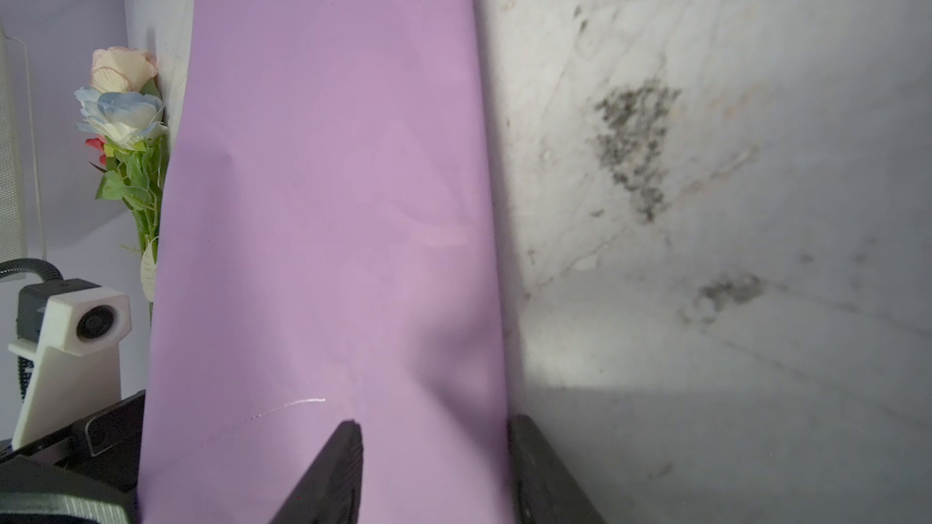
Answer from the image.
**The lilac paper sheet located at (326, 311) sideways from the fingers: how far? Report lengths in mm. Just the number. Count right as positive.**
-42

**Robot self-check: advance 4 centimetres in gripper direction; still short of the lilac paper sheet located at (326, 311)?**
Yes.

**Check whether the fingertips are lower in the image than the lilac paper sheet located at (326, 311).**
Yes.

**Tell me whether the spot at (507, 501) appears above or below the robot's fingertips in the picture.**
Below.

